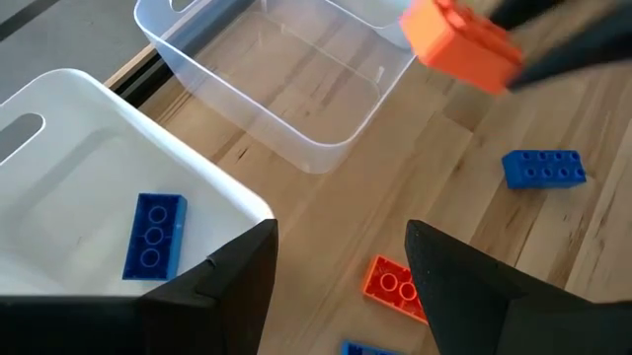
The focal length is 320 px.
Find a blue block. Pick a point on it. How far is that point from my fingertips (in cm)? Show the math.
Where the fingertips would meet: pixel (347, 236), depth ~ 11.0 cm
Blue block: pixel (153, 235), depth ~ 23.8 cm
Forward = object depth - fingertip depth = 23.8 - 11.0 = 12.8 cm
Right of the fingertips ~ -13.3 cm
Down from the fingertips ~ 2.2 cm
Straight-line distance = sqrt(forward**2 + right**2 + down**2) = sqrt(12.8**2 + (-13.3)**2 + 2.2**2) = 18.6 cm
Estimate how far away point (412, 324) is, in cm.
25.5
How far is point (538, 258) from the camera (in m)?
0.281
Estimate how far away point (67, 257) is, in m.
0.248
